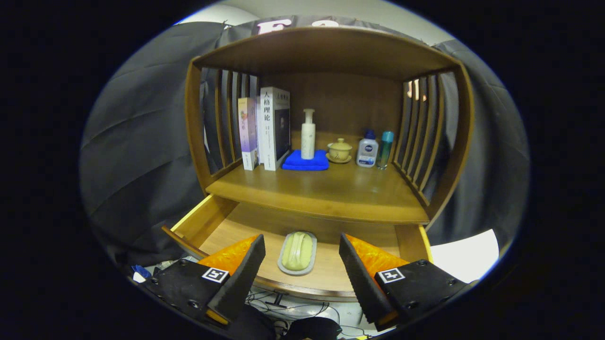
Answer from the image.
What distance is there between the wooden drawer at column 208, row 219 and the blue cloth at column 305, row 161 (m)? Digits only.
0.325
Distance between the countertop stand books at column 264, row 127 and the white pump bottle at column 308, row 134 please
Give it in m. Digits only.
0.139
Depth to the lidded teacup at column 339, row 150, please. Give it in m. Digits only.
0.466
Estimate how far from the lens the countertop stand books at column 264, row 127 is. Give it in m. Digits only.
0.383
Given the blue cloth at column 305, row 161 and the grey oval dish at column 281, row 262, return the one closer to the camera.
grey oval dish
